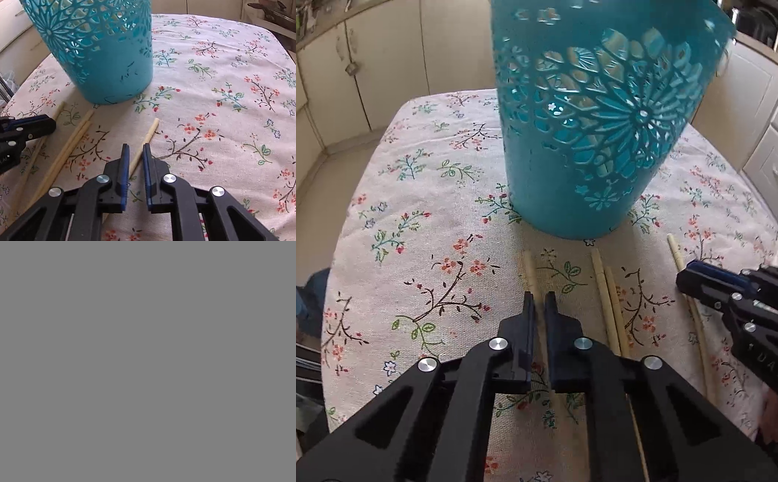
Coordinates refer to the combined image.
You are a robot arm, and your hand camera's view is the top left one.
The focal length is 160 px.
Input: Which sits further from the lens, the spot at (x=211, y=37) or the floral tablecloth near (x=225, y=93)?
1. the floral tablecloth near (x=225, y=93)
2. the spot at (x=211, y=37)
Output: 2.
Input: Which sits further from the lens, the spot at (x=182, y=109) or the spot at (x=223, y=25)?
1. the spot at (x=182, y=109)
2. the spot at (x=223, y=25)
Output: 2.
Input: Which sits further from the lens, the spot at (x=73, y=137) or the spot at (x=202, y=13)?
1. the spot at (x=73, y=137)
2. the spot at (x=202, y=13)
Output: 2.
Input: From the camera, how far is the spot at (x=47, y=150)?
1. 14.0 centimeters
2. 6.6 centimeters
Output: 1.
Input: Could you estimate how far the spot at (x=214, y=100) is from the camera?
1. 23.5 centimeters
2. 10.1 centimeters
3. 35.8 centimeters
4. 15.4 centimeters
Output: 4.
Input: Say how far the floral tablecloth near (x=225, y=93) is from the spot at (x=47, y=150).
1. 94.2 centimeters
2. 20.5 centimeters
3. 43.9 centimeters
4. 201.9 centimeters
Output: 2.
Input: Between the spot at (x=211, y=37) and the spot at (x=182, y=109), what's the distance?
1. 10.6 centimeters
2. 17.3 centimeters
Output: 2.
